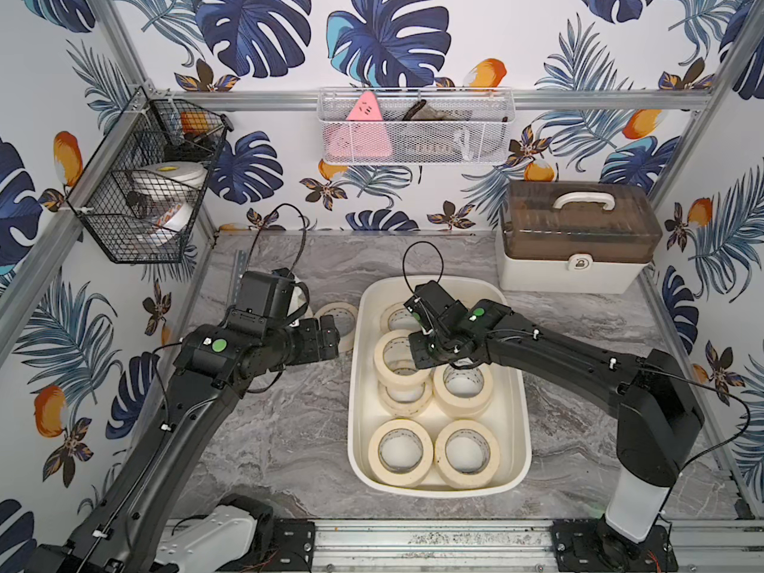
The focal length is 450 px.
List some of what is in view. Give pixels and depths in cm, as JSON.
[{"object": "brown lidded storage box", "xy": [578, 236], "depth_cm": 93.7}, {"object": "aluminium base rail", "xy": [379, 547], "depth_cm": 76.8}, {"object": "pink triangular object", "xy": [364, 135], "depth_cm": 88.6}, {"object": "white object in basket", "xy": [161, 191], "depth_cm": 82.2}, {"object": "black wire basket", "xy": [140, 193], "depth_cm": 82.2}]
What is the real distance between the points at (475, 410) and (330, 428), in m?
0.290
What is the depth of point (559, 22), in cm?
84.8
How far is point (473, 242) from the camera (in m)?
1.218
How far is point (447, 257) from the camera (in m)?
1.182
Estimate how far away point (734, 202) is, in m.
0.905
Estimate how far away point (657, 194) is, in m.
1.132
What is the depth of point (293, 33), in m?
0.859
